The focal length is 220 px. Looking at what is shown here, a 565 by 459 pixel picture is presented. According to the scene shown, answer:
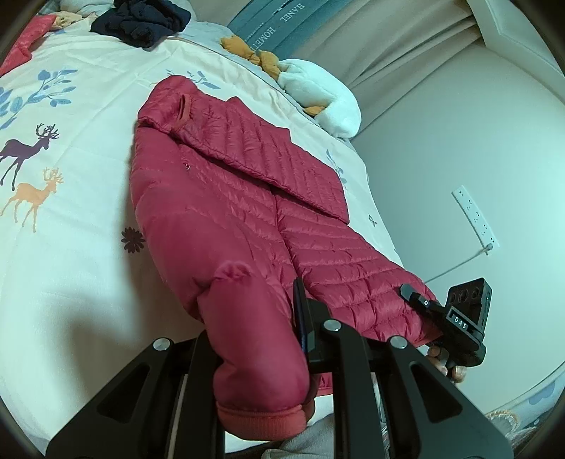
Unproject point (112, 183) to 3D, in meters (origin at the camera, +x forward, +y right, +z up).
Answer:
(0.165, -0.169, 0.046)

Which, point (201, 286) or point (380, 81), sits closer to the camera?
point (201, 286)

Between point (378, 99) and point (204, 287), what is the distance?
5.856 ft

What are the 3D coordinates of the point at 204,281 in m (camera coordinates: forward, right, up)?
(0.078, -0.029, -0.020)

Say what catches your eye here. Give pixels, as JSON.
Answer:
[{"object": "bed", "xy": [71, 211]}]

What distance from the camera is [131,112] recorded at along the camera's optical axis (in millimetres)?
228

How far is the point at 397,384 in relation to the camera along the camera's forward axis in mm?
48

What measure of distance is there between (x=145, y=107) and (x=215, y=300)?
0.259 metres

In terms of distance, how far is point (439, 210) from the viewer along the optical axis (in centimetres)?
95.6

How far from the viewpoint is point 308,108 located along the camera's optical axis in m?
0.803

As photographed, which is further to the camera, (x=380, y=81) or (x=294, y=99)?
(x=380, y=81)

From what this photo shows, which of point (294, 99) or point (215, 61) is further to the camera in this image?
point (294, 99)

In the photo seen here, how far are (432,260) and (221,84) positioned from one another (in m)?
1.219

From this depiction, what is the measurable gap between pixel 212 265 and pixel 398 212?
1.326 metres

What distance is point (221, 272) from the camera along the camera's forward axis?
0.079 meters

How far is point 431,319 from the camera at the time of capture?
203 millimetres

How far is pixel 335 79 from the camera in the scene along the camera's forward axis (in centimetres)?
77.9

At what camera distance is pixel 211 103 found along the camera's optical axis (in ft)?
0.899
